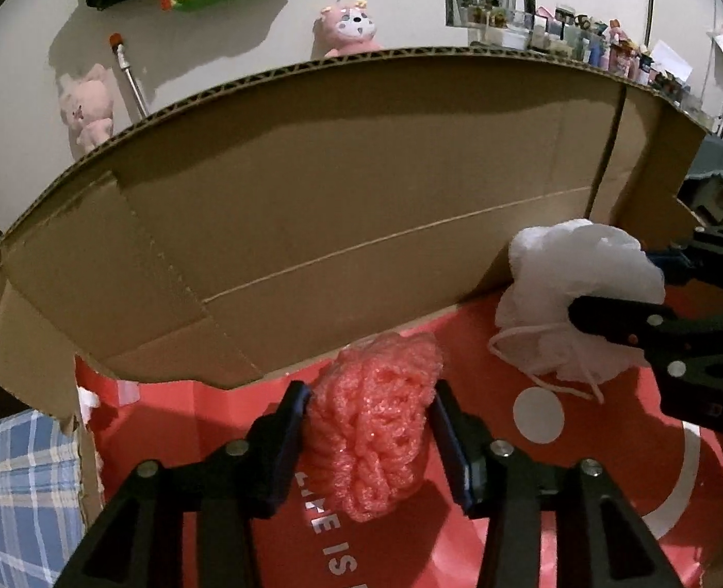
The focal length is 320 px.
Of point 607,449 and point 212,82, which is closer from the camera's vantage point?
point 607,449

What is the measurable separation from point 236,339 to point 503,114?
143mm

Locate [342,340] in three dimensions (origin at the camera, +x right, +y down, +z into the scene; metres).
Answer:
(-0.010, 0.024, 0.165)

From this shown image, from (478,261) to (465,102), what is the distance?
0.283ft

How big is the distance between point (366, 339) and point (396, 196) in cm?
8.6

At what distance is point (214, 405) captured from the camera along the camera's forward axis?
0.143 metres

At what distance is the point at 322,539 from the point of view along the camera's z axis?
0.112 metres

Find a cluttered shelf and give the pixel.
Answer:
(598,37)

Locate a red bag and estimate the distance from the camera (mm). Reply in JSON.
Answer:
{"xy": [470, 543], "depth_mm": 103}

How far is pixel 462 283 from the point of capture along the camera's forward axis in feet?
0.538

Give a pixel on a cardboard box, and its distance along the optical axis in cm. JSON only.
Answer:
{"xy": [315, 182], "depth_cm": 9.4}

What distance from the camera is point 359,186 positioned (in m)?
0.100

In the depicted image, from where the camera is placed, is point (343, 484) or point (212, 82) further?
point (212, 82)

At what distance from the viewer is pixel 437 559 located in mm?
101

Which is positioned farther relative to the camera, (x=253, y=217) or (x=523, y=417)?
(x=523, y=417)

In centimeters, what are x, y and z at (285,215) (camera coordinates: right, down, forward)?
(-2.5, -2.6, 9.9)

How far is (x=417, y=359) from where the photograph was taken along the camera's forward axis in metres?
0.111

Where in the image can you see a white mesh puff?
(573, 270)

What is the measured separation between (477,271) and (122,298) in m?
0.166

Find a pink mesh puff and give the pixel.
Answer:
(372, 430)

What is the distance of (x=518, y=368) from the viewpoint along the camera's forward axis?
15.4 centimetres

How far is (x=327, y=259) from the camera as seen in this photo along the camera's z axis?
119 mm
